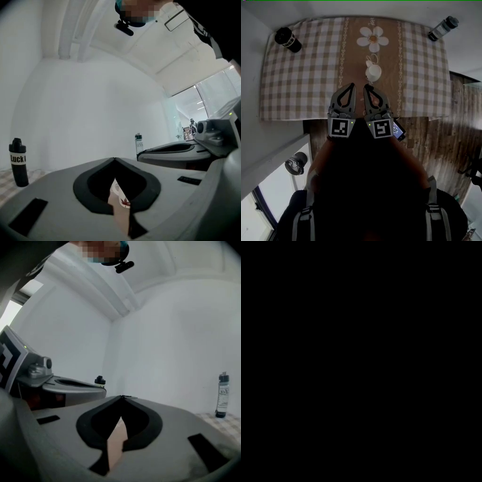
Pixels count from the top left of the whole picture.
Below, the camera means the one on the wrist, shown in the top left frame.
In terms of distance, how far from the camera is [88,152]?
0.491 metres

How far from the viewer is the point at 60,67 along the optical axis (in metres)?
0.499

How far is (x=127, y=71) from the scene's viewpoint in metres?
1.090

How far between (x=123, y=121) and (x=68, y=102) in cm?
54.7

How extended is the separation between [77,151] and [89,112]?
1.078 feet

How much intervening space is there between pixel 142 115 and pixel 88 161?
0.821 meters

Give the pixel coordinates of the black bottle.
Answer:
(18, 163)

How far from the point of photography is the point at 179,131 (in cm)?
159.0

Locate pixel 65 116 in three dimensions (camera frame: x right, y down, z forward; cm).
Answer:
(-41.9, -3.3, 46.0)

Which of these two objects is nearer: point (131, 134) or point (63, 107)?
point (63, 107)

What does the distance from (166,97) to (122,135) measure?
193.2cm

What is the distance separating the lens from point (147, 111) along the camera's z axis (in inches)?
41.73

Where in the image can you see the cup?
(121, 197)

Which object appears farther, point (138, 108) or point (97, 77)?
point (138, 108)

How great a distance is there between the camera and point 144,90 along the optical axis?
120.3cm

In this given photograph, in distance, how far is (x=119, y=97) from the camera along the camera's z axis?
819mm

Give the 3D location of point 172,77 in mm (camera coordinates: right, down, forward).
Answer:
(1746, -1426, 1909)

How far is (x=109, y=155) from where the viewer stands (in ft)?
1.883

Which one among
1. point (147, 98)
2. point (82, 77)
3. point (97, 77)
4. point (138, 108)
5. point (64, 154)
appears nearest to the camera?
point (64, 154)
